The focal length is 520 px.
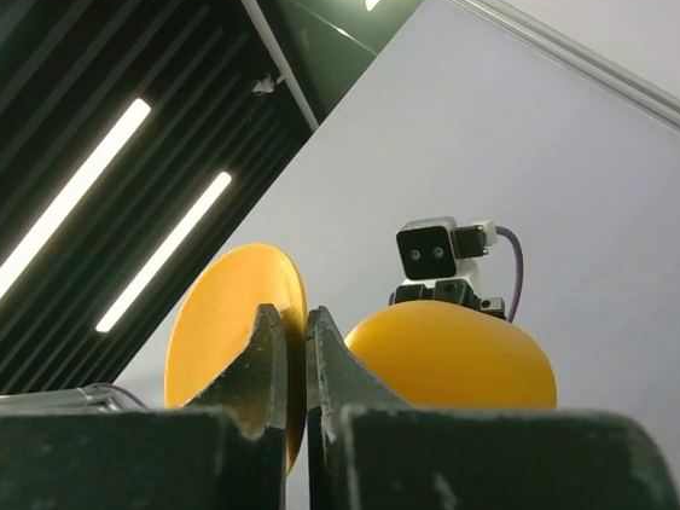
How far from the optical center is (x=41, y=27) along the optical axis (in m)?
1.59

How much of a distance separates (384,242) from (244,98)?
6.518 ft

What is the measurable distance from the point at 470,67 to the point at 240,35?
1674 mm

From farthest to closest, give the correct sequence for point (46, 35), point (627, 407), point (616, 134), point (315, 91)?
1. point (315, 91)
2. point (46, 35)
3. point (616, 134)
4. point (627, 407)

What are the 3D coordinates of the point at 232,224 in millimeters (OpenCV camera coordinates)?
(-709, -203, 3396)

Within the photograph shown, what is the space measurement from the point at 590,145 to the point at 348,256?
1.453 ft

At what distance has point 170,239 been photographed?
287.0 cm

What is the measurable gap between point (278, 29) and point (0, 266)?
153.5cm

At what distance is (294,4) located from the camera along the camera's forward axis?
1923 millimetres

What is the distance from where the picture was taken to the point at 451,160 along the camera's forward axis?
930mm

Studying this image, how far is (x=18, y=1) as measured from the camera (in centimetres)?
146.6

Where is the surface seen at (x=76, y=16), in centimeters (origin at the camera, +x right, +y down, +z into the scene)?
(-85.5, -77.5, 163.2)

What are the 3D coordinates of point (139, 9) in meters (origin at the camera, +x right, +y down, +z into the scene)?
(-0.727, -0.891, 1.840)

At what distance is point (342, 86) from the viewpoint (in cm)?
239.6

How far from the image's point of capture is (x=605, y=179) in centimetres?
87.9

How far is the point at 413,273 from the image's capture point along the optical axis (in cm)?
40.4

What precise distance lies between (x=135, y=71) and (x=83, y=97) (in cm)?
23.7

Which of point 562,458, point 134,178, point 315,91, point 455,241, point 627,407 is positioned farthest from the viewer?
point 315,91

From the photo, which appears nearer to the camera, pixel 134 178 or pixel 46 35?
pixel 46 35

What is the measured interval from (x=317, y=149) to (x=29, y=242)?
1.66 metres

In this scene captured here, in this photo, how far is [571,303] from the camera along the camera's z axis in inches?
33.79

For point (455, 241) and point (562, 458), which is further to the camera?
point (455, 241)

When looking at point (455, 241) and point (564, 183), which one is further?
point (564, 183)
